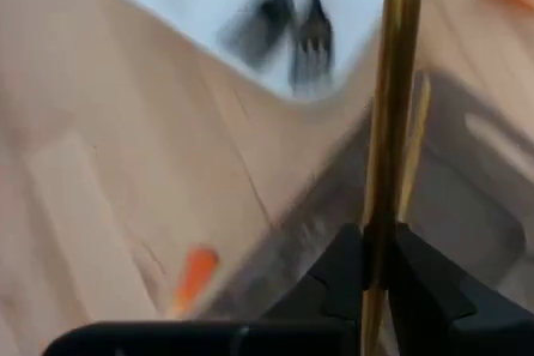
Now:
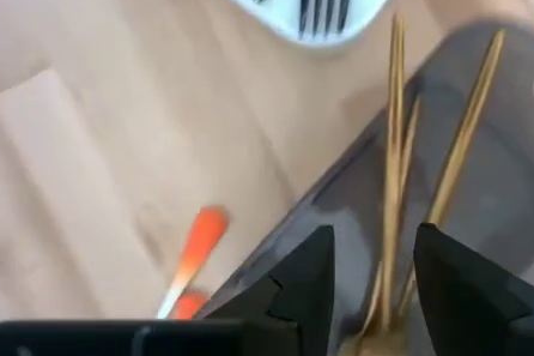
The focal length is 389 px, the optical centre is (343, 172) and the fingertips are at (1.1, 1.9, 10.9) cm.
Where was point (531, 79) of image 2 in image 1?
[462, 116]
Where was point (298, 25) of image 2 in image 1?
[290, 85]
